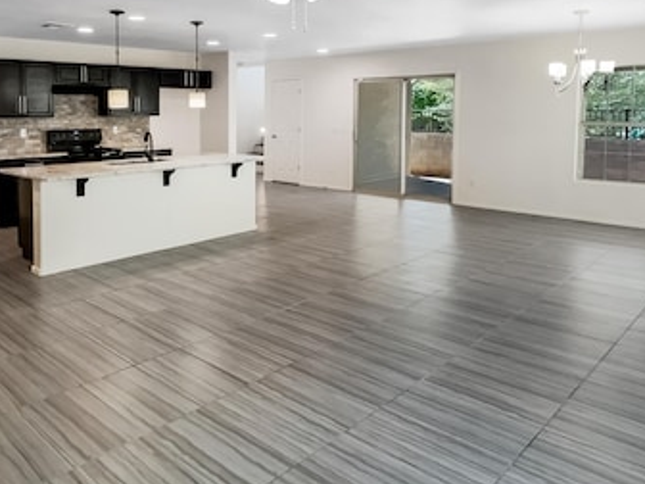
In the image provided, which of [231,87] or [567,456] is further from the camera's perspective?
[231,87]

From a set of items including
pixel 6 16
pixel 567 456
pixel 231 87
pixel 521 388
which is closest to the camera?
pixel 567 456

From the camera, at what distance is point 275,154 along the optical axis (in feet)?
41.6

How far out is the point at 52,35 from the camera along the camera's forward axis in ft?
27.1

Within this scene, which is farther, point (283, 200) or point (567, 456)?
point (283, 200)

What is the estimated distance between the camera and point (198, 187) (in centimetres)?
711

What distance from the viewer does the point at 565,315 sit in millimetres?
4841

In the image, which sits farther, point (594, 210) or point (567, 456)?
point (594, 210)

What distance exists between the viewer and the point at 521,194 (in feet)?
31.5

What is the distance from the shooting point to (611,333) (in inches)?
177

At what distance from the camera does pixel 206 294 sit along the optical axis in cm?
513

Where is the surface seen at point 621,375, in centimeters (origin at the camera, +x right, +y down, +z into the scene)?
(171, 77, 376)

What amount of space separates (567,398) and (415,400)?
2.67 feet

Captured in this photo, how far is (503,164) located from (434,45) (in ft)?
7.07

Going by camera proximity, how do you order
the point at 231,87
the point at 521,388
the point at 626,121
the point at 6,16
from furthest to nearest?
1. the point at 231,87
2. the point at 626,121
3. the point at 6,16
4. the point at 521,388

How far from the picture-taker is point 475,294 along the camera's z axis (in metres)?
5.32

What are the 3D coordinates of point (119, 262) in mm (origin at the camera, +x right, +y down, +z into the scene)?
(-2053, 203, 6158)

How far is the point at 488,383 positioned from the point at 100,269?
12.6 feet

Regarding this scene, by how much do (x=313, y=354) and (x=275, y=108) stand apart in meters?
9.29

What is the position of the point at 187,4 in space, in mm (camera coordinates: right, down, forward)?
(-1335, -2318, 6047)

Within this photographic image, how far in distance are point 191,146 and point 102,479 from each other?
8.66 meters

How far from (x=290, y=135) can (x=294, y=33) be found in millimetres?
4029

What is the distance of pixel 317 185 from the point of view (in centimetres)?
1206
